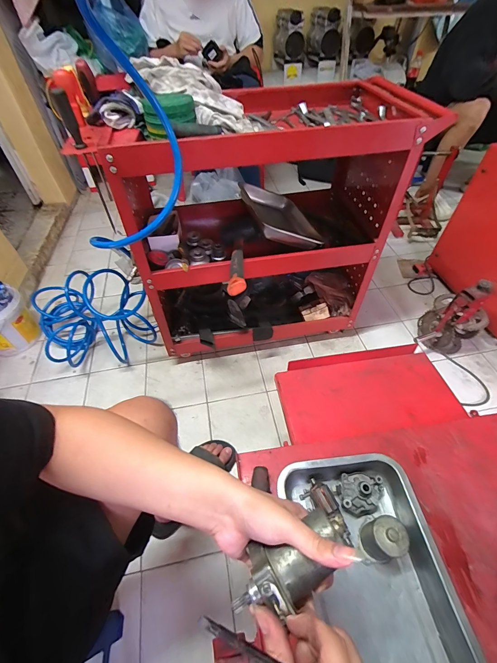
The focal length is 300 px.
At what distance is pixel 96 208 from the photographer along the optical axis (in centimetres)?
181.7

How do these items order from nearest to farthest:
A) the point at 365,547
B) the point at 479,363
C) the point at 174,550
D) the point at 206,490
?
the point at 206,490 → the point at 365,547 → the point at 174,550 → the point at 479,363

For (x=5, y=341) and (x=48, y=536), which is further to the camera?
(x=5, y=341)

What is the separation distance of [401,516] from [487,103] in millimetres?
1644

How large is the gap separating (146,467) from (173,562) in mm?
550

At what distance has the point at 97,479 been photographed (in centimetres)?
32.2

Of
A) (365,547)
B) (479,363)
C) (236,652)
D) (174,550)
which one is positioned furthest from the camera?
(479,363)

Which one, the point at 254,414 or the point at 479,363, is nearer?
the point at 254,414

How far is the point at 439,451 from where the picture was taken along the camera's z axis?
54.8cm

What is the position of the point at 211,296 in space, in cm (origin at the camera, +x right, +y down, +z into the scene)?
(-13.5, -12.7, 109.4)

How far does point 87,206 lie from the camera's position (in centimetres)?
181.2

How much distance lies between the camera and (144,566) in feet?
2.302

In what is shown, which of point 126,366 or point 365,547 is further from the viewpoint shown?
point 126,366

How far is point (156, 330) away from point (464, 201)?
1.259 metres

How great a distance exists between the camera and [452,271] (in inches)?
50.03

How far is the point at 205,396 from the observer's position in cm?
98.0

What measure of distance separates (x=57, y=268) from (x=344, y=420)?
1503 mm

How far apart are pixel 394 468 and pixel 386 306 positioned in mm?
858

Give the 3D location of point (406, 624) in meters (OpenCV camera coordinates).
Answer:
(0.211, 0.391, 0.403)

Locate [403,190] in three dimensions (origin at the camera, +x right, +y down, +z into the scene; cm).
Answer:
(36.4, -33.1, 71.2)

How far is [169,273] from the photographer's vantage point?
2.538 feet

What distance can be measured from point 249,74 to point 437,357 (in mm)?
1513

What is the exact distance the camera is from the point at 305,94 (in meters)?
0.817
